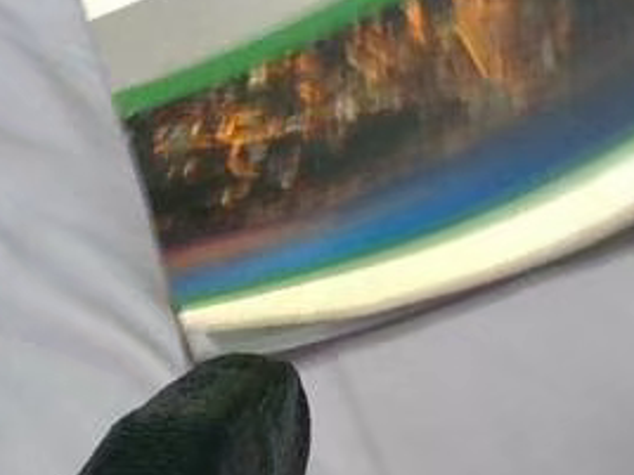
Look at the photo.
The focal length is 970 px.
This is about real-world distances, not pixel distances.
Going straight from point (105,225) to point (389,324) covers 0.08m.
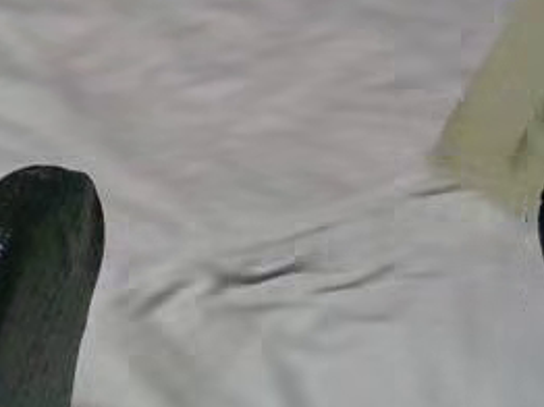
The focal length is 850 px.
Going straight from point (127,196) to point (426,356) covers 0.27m.
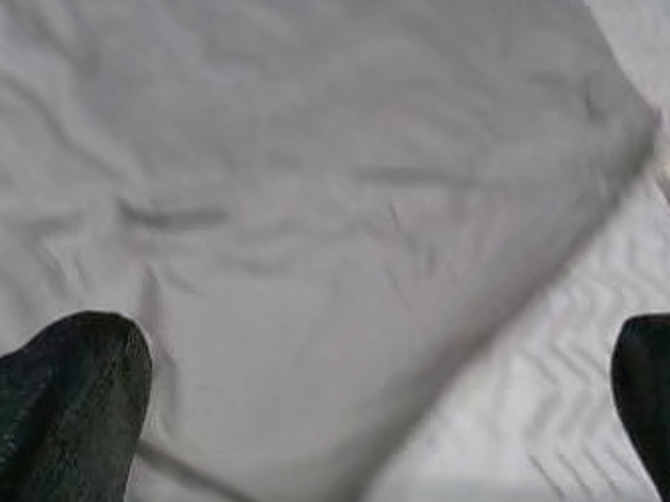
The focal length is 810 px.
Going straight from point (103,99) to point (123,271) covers 0.29m.
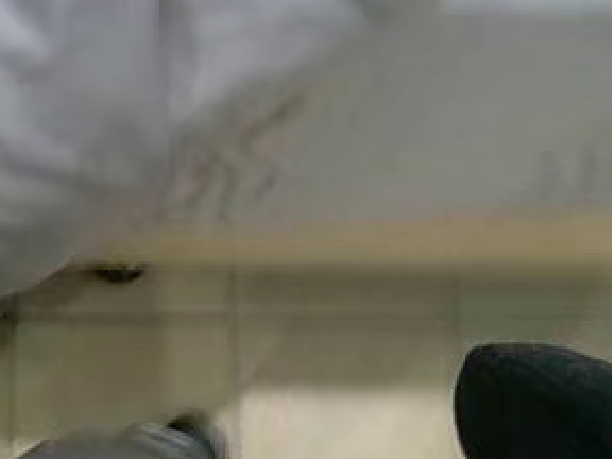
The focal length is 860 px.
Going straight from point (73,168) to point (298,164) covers 0.15m.
